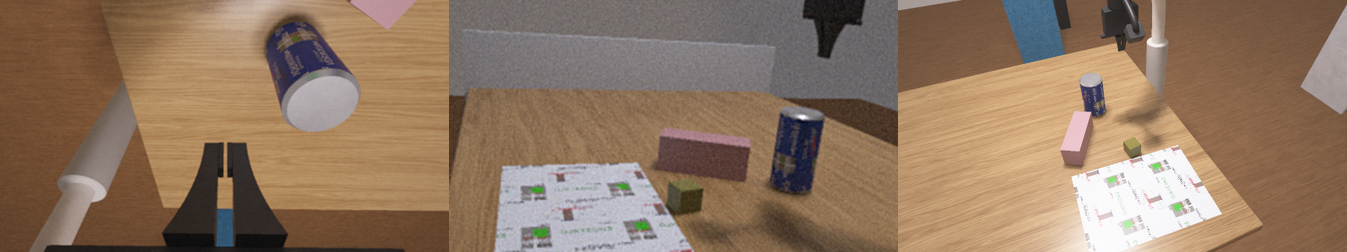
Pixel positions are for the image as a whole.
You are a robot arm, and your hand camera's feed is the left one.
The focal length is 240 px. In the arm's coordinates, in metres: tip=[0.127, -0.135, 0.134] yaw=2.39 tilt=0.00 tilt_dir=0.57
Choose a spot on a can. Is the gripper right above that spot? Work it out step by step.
Can: at (310, 78)
Where the gripper would land: (226, 9)
Offset right in the image ≈ 0.066 m
Offset up in the image ≈ -0.019 m
Image right, in the arm's axes = (cos(yaw), sin(yaw)) = (cos(2.39), sin(2.39)) = (-0.731, 0.683)
Image up, in the arm's axes = (-sin(yaw), cos(yaw)) = (-0.683, -0.731)
Move = offset right * image right + offset up * image up = 0.066 * (-0.731, 0.683) + (-0.019) * (-0.683, -0.731) = (-0.035, 0.059) m
Target = tip + move = (0.127, -0.135) + (-0.035, 0.059) = (0.092, -0.076) m
Distance to move = sqrt((-0.035)^2 + 0.059^2) = 0.069 m
Lined up (within 0.02 m)? 0.069 >= 0.02, so no
